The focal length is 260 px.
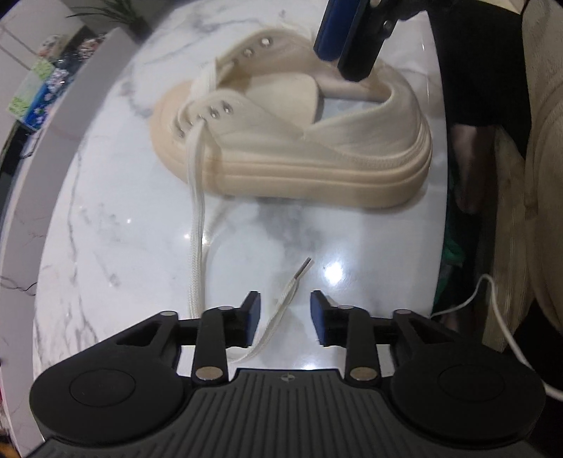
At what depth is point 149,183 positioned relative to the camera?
0.868 feet

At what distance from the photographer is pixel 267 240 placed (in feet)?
0.67

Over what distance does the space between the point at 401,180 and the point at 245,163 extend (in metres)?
0.10

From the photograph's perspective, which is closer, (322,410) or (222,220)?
(322,410)

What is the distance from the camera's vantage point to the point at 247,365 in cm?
18.4

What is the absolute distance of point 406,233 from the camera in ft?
0.58

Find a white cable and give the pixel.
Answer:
(493, 292)

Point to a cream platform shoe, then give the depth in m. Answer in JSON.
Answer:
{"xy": [292, 140], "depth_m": 0.138}

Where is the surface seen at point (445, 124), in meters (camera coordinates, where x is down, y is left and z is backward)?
(-0.097, -0.141, -0.187)

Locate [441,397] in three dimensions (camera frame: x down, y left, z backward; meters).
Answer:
(0.035, -0.033, -0.041)

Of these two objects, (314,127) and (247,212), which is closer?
(314,127)

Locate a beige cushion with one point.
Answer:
(542,176)

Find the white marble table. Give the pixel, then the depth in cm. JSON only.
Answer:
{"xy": [116, 229], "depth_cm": 26.5}

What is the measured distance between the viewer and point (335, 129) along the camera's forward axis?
0.12 metres

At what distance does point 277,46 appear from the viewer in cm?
14.8

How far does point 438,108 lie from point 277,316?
228 millimetres

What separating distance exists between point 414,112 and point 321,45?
0.07 meters

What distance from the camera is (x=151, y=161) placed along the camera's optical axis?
273 millimetres

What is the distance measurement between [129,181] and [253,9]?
35.0cm

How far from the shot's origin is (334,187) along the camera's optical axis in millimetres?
158

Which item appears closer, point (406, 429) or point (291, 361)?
point (406, 429)
